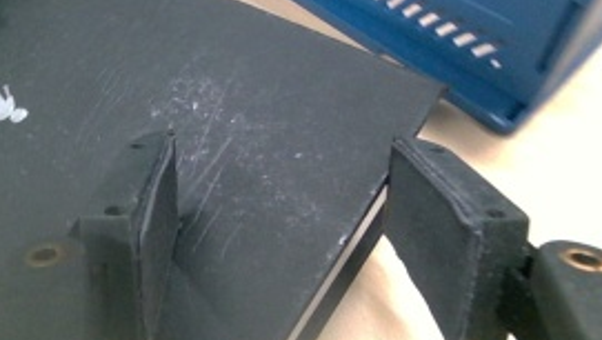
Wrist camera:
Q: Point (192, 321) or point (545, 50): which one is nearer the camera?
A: Point (192, 321)
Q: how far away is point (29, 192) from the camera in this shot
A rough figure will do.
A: Around 103 mm
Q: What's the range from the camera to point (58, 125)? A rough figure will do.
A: Around 116 mm
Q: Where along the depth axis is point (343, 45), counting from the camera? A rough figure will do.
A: Around 127 mm
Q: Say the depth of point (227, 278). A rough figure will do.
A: Around 90 mm
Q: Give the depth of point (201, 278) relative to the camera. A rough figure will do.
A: Around 90 mm
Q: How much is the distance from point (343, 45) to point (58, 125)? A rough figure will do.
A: Around 76 mm
